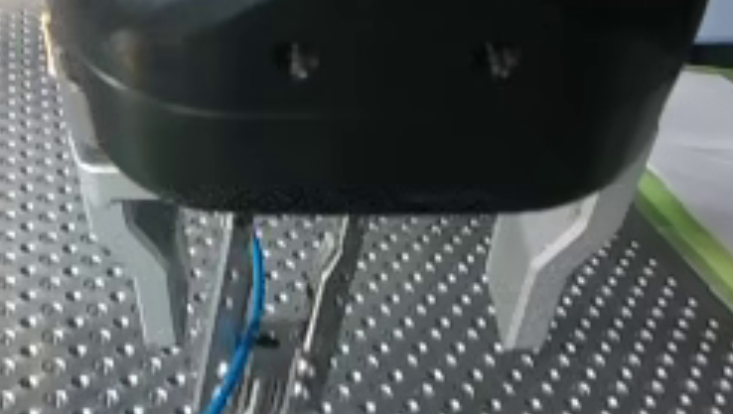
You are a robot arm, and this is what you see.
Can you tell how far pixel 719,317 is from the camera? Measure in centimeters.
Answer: 52 centimeters
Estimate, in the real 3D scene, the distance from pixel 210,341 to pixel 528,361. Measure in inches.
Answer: 11 inches
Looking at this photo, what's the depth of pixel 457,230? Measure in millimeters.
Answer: 544 millimeters
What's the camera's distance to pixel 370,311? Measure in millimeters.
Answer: 449 millimeters
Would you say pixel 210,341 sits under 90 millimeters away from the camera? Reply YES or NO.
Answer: NO
